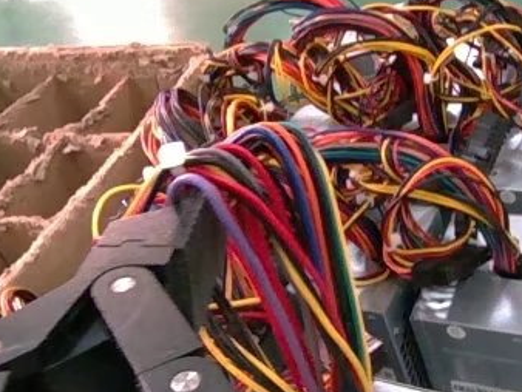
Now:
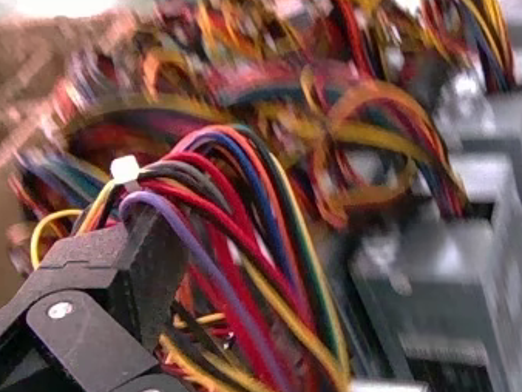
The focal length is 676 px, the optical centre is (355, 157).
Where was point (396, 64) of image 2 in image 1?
[455, 114]
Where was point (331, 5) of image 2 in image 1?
[395, 56]
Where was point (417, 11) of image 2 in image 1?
[478, 68]
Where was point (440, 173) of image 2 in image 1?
[499, 234]
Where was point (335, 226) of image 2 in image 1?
[397, 272]
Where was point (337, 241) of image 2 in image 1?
[399, 288]
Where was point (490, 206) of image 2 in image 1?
out of view
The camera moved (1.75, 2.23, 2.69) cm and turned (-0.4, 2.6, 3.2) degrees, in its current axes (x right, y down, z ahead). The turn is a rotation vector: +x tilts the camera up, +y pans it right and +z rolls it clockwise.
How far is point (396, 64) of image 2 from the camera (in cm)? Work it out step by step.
Match in image 1: (455, 114)
Lens distortion: small
Corrected for the turn = (455, 114) rotated by (0.4, -2.6, -3.2) degrees = (421, 105)
Parallax in y = 105 - 64 = 41 px
Pixels from centre = 105 - 157 = -52 px
Depth = (focal length · move down - pixels from centre · move ahead) / parallax = (676 · 2.23 - (-52) · 2.69) / 41 = (1507.48 - (-139.88)) / 41 = 1647.36 / 41 = 40.2 cm
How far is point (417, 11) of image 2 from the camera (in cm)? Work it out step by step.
Match in image 1: (478, 68)
Lens distortion: small
Corrected for the turn = (478, 68) rotated by (0.4, -2.6, -3.2) degrees = (441, 58)
Parallax in y = 58 - 11 = 47 px
Pixels from centre = 58 - 157 = -99 px
Depth = (focal length · move down - pixels from centre · move ahead) / parallax = (676 · 2.23 - (-99) · 2.69) / 47 = (1507.48 - (-266.31)) / 47 = 1773.79 / 47 = 37.7 cm
